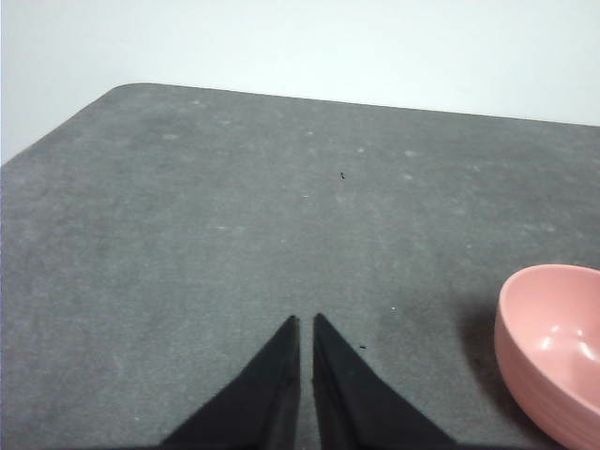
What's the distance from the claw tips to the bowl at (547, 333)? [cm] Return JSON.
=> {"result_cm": 22.1}
